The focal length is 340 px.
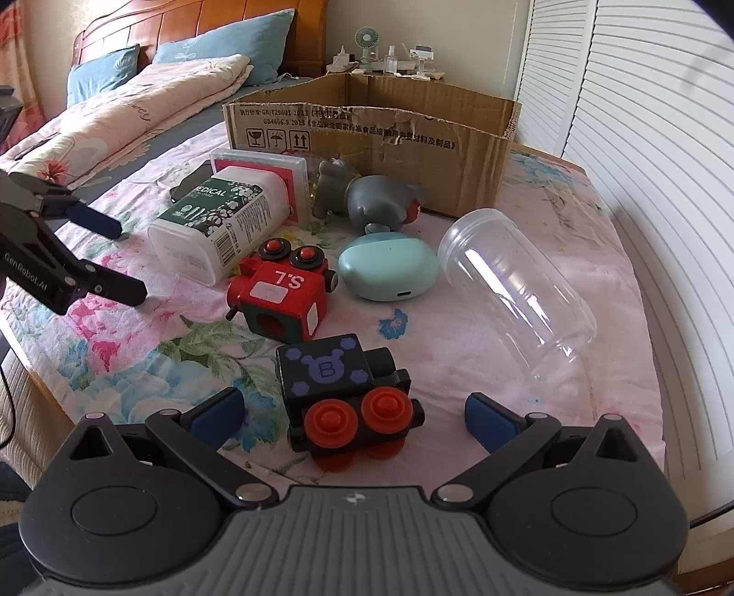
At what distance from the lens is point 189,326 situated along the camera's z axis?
179mm

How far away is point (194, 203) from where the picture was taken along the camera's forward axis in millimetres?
197

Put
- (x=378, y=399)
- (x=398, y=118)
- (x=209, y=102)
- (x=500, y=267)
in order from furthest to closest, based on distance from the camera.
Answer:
1. (x=209, y=102)
2. (x=398, y=118)
3. (x=500, y=267)
4. (x=378, y=399)

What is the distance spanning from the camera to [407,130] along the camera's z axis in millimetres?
218

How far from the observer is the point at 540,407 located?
14.7cm

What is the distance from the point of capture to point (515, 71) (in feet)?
3.598

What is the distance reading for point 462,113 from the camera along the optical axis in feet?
1.270

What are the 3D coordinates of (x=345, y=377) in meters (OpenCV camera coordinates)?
(-0.004, 0.024, 0.131)

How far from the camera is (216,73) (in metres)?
0.856

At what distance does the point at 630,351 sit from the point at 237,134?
14.41 inches

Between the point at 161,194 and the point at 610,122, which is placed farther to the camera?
the point at 610,122

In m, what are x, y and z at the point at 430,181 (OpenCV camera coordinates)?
(0.057, -0.099, 0.237)

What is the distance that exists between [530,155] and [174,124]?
0.882 metres

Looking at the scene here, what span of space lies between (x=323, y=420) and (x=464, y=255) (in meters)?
0.117

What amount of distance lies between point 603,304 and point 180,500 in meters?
0.256

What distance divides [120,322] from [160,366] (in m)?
0.054

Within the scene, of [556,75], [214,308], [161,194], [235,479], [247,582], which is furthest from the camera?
[556,75]

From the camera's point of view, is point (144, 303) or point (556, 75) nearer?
point (144, 303)

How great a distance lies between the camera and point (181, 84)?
0.749 metres

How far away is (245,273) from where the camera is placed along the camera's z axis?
181 millimetres

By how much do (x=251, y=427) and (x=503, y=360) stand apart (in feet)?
0.431

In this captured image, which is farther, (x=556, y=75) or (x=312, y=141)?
(x=556, y=75)

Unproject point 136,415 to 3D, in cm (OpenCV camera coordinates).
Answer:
(-10.9, 5.0, 14.0)
